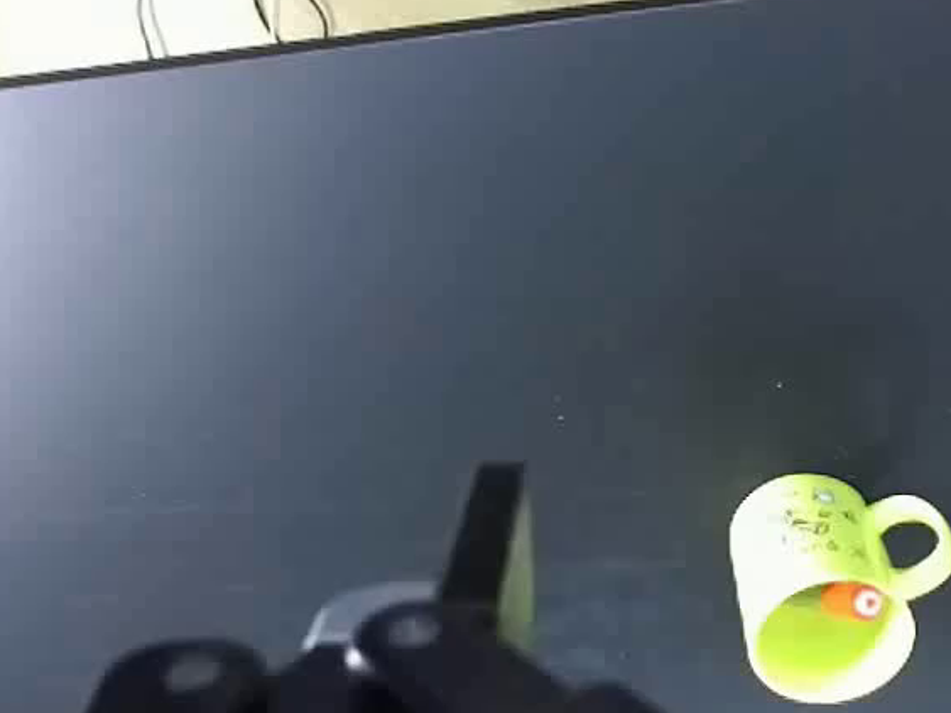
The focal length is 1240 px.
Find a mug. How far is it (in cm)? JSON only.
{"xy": [794, 543], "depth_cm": 65.4}
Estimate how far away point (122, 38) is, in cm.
132.2
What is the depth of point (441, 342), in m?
0.657
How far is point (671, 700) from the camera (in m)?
0.788
